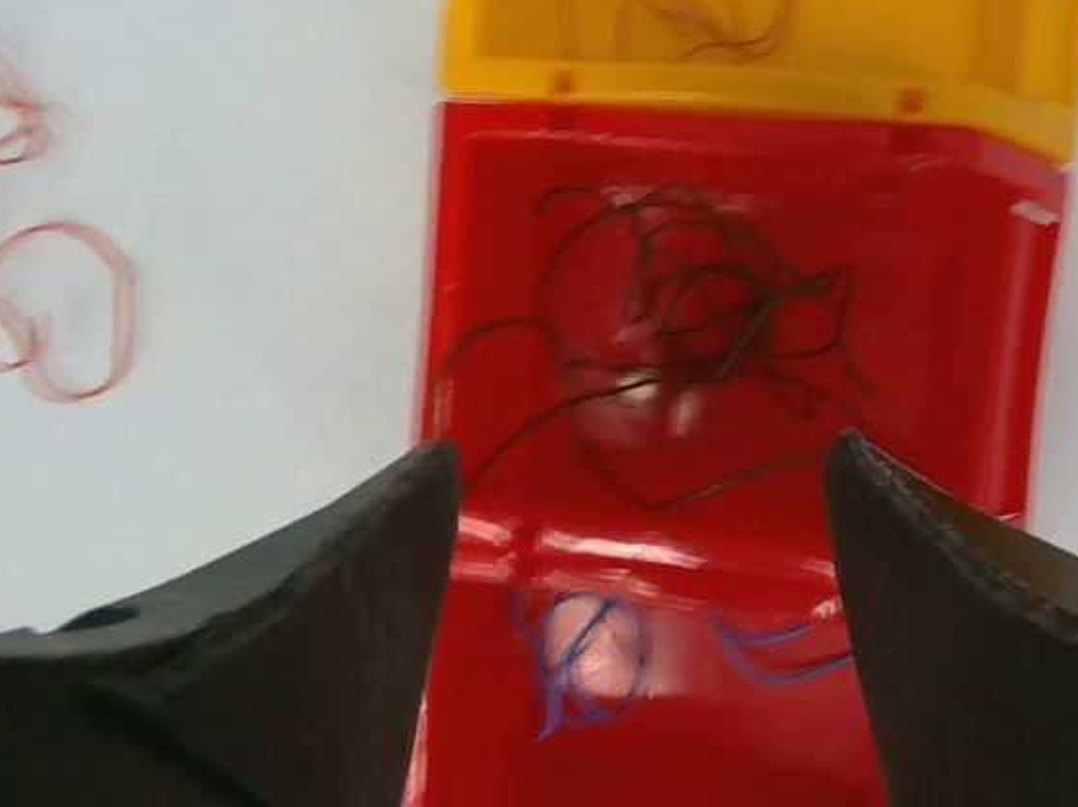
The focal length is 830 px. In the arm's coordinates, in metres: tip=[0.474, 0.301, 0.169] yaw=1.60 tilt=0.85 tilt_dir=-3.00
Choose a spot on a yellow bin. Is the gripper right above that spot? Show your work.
Yellow bin: pixel (881, 2)
Where the gripper would land: (700, 389)
Offset right in the picture ≈ 0.062 m
Offset up in the picture ≈ 0.130 m
Picture right, in the arm's axes = (cos(yaw), sin(yaw)) = (cos(1.60), sin(1.60)) = (-0.029, 1.000)
Picture up, in the arm's axes = (-sin(yaw), cos(yaw)) = (-1.000, -0.029)
Move = offset right × picture right + offset up × picture up = 0.062 × (-0.029, 1.000) + 0.130 × (-1.000, -0.029) = (-0.132, 0.058) m
Target = tip + move = (0.474, 0.301) + (-0.132, 0.058) = (0.342, 0.359) m
Distance to move = √((-0.132)² + 0.058²) = 0.144 m
Lined up (within 0.02 m)? 0.144 ≥ 0.02, so no
